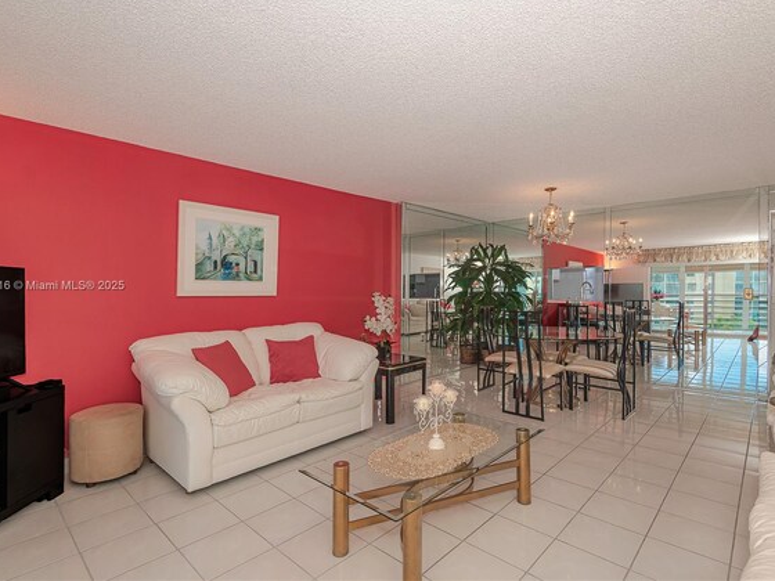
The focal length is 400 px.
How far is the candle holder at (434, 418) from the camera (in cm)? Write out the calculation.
Edges: (444, 382), (427, 447)
Actual span ≈ 38.4 cm
Apparent span = sqrt((444 - 427)^2 + (447 - 382)^2) = 67 px
Depth = focal length * actual span / apparent span = 400 * 38.4 / 67 = 229.3 cm
